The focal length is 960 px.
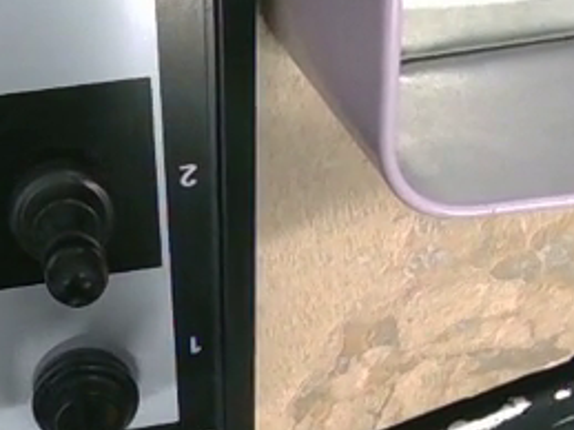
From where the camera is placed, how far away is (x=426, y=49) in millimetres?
156

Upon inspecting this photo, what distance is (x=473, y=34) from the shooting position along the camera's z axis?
15.7 centimetres

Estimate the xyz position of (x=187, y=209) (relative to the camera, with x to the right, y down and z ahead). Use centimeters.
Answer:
(-1.5, -0.1, 14.5)

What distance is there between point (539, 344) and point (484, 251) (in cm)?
3.0

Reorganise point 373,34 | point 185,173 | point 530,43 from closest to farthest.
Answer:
point 373,34 → point 185,173 → point 530,43

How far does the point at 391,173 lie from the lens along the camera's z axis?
109mm

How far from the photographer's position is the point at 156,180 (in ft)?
0.462

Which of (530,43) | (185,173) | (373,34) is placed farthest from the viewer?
(530,43)

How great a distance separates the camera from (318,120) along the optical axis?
162 millimetres

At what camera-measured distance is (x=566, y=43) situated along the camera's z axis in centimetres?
16.3

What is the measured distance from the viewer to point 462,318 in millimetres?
193

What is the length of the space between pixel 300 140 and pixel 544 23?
42mm

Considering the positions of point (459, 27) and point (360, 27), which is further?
point (459, 27)

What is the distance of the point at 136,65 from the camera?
13.1 cm

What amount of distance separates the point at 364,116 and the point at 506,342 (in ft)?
0.337

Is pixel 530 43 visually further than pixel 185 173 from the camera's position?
Yes

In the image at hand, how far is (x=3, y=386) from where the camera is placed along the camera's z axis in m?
0.151

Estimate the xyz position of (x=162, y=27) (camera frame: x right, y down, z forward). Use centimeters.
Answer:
(-1.7, -2.5, 12.9)

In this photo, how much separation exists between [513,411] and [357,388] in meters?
0.036

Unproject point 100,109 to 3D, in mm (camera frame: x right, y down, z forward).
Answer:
(-26, -15, 133)

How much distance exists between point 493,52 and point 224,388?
71 millimetres

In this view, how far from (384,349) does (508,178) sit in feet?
0.253
